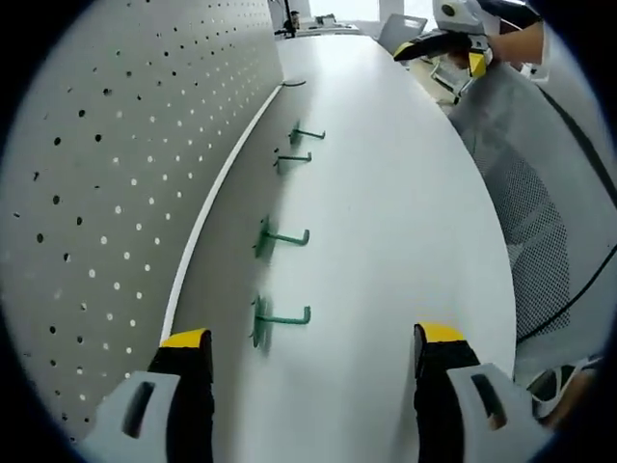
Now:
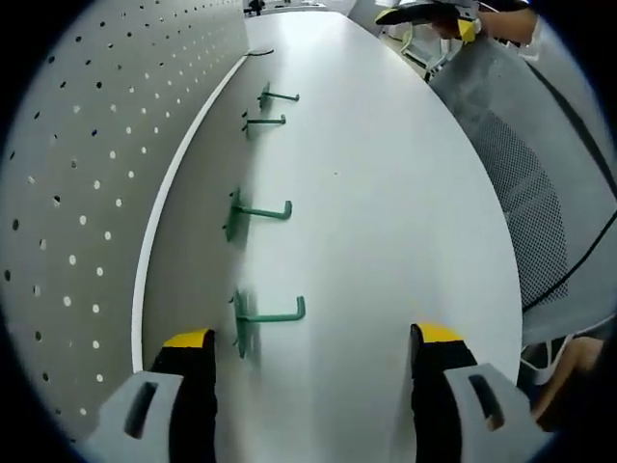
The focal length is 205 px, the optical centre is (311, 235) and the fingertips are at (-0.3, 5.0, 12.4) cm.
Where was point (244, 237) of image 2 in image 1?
[269, 256]
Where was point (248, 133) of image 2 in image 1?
[278, 168]
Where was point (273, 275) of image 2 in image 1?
[289, 287]
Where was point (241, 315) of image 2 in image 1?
[259, 315]
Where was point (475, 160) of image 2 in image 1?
[484, 193]
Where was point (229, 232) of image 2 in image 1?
[258, 251]
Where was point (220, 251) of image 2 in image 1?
[249, 264]
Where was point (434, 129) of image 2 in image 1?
[446, 164]
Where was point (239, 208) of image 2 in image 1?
[267, 233]
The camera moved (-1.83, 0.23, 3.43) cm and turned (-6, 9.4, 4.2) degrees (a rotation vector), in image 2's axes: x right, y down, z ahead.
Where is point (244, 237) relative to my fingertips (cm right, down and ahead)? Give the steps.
Same point in image 1: (269, 256)
Lens distortion: too large to triangulate
Depth by eye ≈ 14.1 cm
Right of the camera ≈ -4.8 cm
Down from the camera ≈ 0.2 cm
From the fingertips = (right, down, depth) - fingertips = (-4.8, 0.2, 14.1) - (-0.3, 5.0, 12.4) = (-4.5, -4.8, 1.7) cm
Would the fingertips close on that exact spot? no
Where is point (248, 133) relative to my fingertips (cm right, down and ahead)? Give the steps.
Same point in image 1: (278, 168)
Lens distortion: too large to triangulate
Depth by eye ≈ 18.4 cm
Right of the camera ≈ -6.5 cm
Down from the camera ≈ -10.5 cm
From the fingertips = (right, down, depth) - fingertips = (-6.5, -10.5, 18.4) - (-0.3, 5.0, 12.4) = (-6.2, -15.5, 6.0) cm
Would the fingertips close on that exact spot? no
